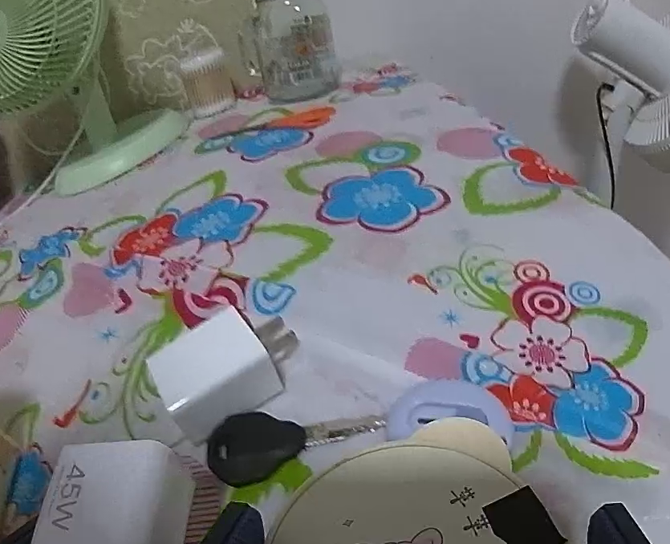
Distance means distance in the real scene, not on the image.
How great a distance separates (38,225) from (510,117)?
2.189 feet

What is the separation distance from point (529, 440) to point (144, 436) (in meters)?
0.158

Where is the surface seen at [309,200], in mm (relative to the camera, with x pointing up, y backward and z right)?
(47, -323, -17)

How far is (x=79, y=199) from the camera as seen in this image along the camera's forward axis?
1.510 ft

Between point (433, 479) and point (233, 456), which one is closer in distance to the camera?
point (433, 479)

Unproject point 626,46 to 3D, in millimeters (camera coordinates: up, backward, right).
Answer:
(312, -508, 344)

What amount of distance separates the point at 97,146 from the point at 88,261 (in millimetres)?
235

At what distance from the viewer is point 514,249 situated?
0.241m

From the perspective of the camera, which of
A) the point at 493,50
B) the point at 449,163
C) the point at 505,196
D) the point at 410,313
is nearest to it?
the point at 410,313

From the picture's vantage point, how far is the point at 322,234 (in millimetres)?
286

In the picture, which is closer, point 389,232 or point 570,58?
point 389,232

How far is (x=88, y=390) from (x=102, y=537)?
0.446 ft

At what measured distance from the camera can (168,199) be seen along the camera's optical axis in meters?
0.385

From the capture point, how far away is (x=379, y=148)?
0.373m

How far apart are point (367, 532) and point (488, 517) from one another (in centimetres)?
2.9

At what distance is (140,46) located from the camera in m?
0.565

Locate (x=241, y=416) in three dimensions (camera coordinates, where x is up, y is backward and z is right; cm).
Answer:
(-5.5, -18.6, -3.8)

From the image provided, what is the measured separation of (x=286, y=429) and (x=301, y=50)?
0.425 meters

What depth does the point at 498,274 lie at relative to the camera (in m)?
0.228

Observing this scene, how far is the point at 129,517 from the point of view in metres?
0.112

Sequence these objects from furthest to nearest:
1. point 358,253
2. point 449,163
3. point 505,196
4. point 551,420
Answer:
point 449,163, point 505,196, point 358,253, point 551,420

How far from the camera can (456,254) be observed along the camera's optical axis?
9.71 inches

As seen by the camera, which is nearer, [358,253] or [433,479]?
[433,479]
